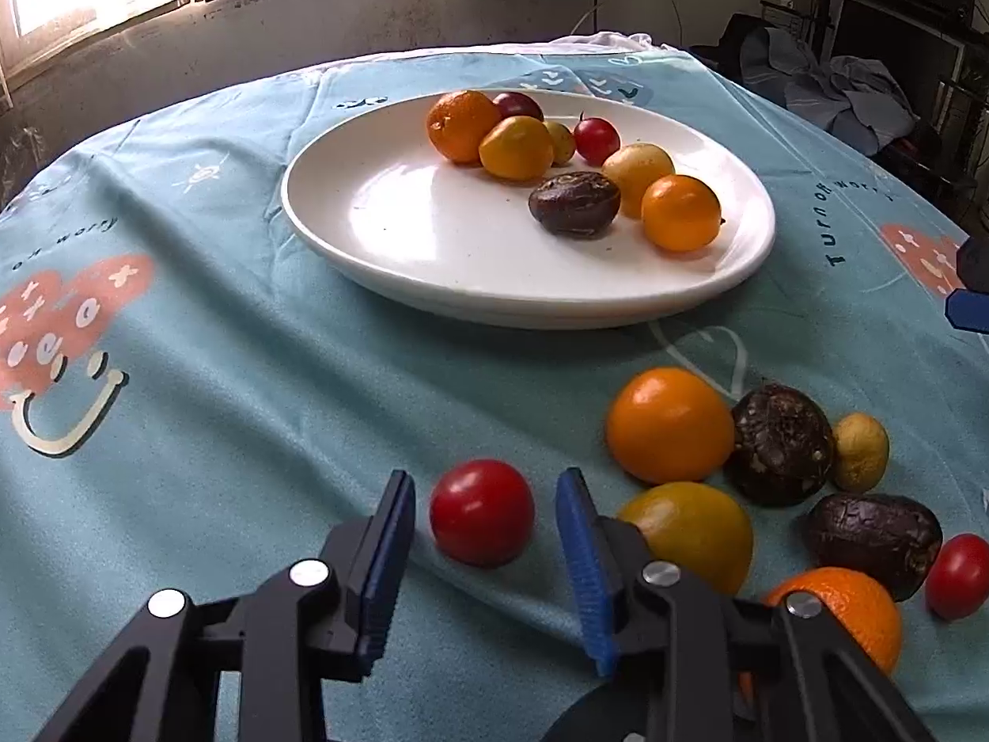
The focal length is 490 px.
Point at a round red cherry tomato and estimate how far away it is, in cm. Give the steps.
Pixel: (483, 500)
Endpoints: (430, 513), (533, 513)
Size in pixels = 533 - 430 = 103 px
True size ≈ 2.6 cm
Distance from the camera = focal length * true size / size in pixels = 490 * 2.6 / 103 = 12.4 cm
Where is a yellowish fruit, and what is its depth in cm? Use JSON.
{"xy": [693, 526], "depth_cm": 10.5}
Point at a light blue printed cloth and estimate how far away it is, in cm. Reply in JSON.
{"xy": [263, 411], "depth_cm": 15.3}
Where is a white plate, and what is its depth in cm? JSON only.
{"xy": [438, 236], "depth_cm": 22.8}
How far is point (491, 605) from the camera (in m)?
0.118
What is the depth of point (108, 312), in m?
0.189
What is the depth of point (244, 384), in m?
0.163
